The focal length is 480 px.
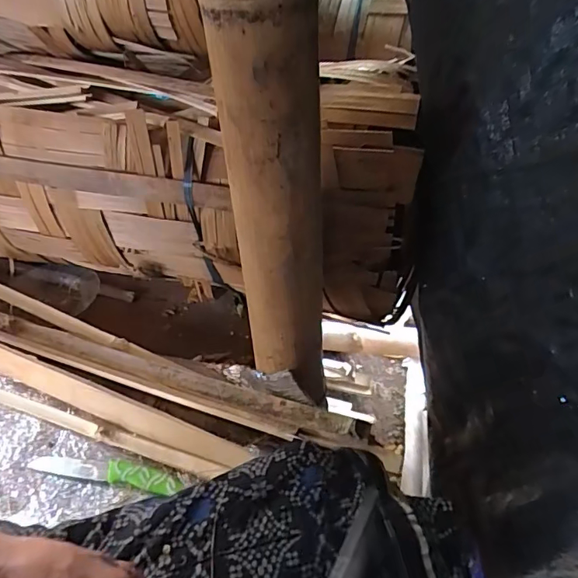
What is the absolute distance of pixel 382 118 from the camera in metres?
0.483

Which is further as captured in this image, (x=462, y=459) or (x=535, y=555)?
(x=462, y=459)

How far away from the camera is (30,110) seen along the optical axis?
0.516m

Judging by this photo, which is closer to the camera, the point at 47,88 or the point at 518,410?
the point at 518,410

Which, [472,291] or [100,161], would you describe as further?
[100,161]

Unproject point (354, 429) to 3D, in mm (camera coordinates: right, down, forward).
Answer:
(66, 141, 490)

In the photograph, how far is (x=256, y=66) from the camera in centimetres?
31.2

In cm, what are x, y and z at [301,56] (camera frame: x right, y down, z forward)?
(0.9, -15.9, 32.1)

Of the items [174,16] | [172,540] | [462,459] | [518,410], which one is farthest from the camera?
[462,459]

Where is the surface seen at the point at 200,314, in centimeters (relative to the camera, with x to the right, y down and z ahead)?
(-13.6, 3.8, 72.5)

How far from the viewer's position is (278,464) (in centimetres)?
36.8

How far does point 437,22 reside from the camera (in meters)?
0.431

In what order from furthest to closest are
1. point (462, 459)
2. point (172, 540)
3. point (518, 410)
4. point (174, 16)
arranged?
point (462, 459) > point (174, 16) > point (518, 410) > point (172, 540)

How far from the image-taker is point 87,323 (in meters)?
0.650

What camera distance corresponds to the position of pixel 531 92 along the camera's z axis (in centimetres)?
35.2

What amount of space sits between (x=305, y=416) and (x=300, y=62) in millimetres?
346

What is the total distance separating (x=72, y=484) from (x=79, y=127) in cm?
37.8

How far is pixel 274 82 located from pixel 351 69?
0.763 ft

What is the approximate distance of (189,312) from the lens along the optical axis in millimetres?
726

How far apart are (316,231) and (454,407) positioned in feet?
0.884

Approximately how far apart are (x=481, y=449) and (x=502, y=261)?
0.226 metres

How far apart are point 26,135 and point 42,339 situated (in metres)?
0.255

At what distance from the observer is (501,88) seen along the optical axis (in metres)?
0.368
